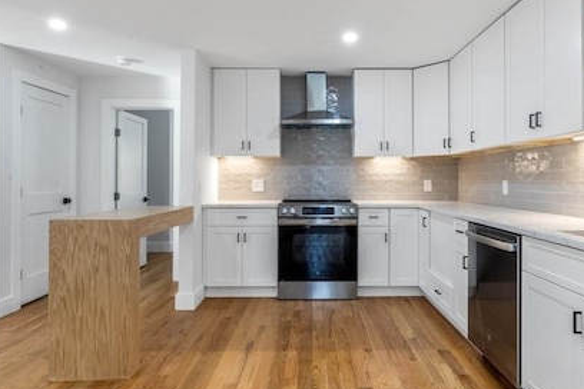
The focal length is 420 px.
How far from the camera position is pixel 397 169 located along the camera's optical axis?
4548mm

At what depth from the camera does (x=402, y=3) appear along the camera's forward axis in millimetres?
2644

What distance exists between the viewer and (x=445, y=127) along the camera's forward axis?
3.87 meters

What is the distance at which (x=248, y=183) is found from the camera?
4582mm

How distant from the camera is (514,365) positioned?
211 centimetres

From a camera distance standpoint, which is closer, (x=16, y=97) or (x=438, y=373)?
(x=438, y=373)

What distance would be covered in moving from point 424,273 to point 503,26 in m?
2.17

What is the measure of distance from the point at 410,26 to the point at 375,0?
55cm

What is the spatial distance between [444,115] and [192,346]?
2.93 meters

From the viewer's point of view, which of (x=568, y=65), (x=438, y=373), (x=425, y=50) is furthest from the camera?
(x=425, y=50)

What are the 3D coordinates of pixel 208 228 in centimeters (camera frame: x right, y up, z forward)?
(-78, -32, 404)

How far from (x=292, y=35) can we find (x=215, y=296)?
8.24 ft

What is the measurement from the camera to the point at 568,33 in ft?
6.65

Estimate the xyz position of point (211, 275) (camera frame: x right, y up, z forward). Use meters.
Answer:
(-0.76, -0.77, 4.05)

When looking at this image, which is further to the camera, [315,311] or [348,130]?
[348,130]

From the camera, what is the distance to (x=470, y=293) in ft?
8.72

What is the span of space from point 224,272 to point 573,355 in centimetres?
298

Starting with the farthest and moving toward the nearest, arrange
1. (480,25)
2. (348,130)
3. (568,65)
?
(348,130) → (480,25) → (568,65)

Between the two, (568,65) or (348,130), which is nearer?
(568,65)

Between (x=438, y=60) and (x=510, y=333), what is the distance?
268 centimetres

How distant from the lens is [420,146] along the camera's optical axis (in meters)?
4.13

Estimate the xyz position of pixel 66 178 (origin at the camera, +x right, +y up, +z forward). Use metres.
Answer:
(-2.36, 0.18, 4.58)

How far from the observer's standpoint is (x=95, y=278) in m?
2.52
